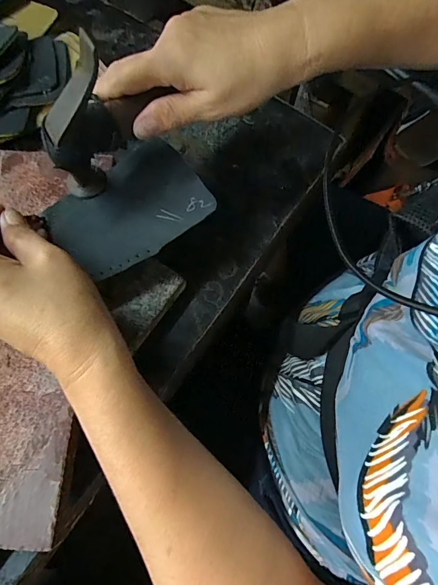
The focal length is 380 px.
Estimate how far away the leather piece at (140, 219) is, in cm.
28.9
